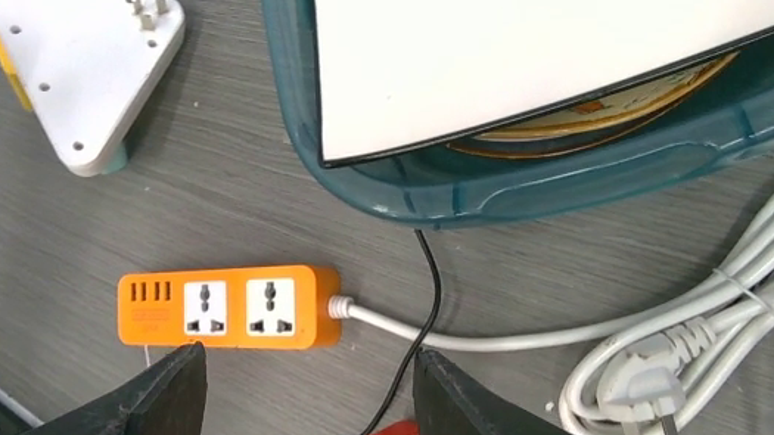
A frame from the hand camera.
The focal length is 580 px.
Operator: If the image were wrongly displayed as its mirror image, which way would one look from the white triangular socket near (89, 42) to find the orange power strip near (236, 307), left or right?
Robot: Left.
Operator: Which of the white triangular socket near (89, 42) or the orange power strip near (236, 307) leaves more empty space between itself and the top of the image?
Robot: The orange power strip.
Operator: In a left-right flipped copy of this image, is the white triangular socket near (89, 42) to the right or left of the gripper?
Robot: Right.
